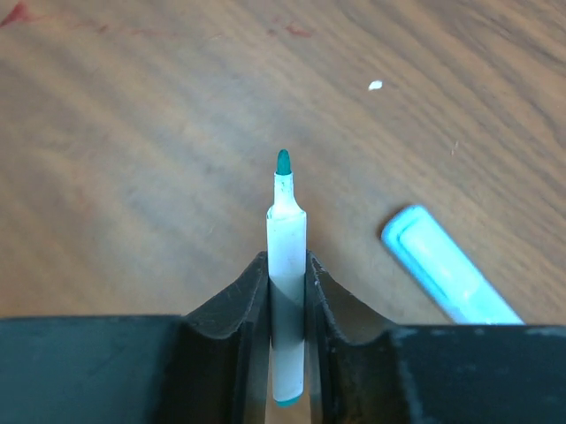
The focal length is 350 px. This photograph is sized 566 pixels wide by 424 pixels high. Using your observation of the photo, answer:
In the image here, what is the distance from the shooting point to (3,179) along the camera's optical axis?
17.1cm

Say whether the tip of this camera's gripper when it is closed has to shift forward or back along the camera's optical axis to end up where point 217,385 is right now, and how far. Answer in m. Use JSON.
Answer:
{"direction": "back", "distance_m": 0.098}

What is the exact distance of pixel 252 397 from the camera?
69 mm

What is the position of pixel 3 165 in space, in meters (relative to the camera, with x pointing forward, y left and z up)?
(0.170, 0.142, 0.026)

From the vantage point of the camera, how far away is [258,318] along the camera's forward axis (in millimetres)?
82

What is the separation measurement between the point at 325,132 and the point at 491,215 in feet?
0.289

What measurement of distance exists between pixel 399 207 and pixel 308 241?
0.046 metres

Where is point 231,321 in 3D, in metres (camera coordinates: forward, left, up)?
(0.076, 0.013, -0.023)

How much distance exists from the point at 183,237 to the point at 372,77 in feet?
0.388

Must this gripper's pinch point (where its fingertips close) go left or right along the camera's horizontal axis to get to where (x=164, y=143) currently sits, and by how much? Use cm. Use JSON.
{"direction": "left", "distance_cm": 5.9}

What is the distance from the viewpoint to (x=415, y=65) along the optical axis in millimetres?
162

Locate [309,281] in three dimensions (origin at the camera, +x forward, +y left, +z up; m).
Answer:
(0.110, -0.006, -0.020)

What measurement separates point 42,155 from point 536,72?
0.786 feet

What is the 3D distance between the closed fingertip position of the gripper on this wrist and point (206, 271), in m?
0.046

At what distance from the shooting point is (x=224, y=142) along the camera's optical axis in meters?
0.166

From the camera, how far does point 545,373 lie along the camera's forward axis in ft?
0.102

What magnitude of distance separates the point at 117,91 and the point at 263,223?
0.095 metres

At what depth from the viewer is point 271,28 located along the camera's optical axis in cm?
16.3

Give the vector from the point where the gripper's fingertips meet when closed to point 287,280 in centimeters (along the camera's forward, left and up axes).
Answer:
(-3.6, -0.1, -0.3)

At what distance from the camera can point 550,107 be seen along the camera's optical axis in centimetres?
16.1

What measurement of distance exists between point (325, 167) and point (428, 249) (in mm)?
60

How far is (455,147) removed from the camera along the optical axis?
163 millimetres
